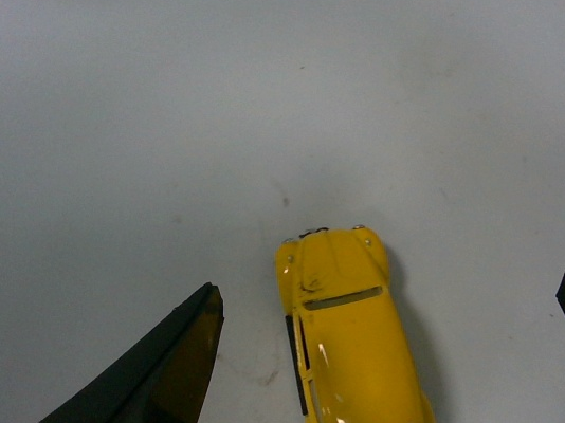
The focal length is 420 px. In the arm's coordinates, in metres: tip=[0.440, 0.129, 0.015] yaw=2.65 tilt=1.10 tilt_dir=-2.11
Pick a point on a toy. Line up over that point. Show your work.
Toy: at (343, 331)
Where the gripper would land: (345, 343)
Gap right in the picture ≈ -0.001 m
Gap up in the picture ≈ 0.004 m
Picture right, in the arm's axes = (cos(yaw), sin(yaw)) = (cos(2.65), sin(2.65)) = (-0.882, 0.472)
Picture up, in the arm's axes = (-sin(yaw), cos(yaw)) = (-0.472, -0.882)
Move = gap right * picture right + gap up * picture up = -0.001 * (-0.882, 0.472) + 0.004 * (-0.472, -0.882) = (-0.001, -0.004) m
New position = tip + move = (0.440, 0.129) + (-0.001, -0.004) = (0.439, 0.125) m
Length of the move = sqrt((-0.001)^2 + (-0.004)^2) = 0.004 m
Lined up before the move (within 0.02 m)? 0.004 < 0.02, so yes
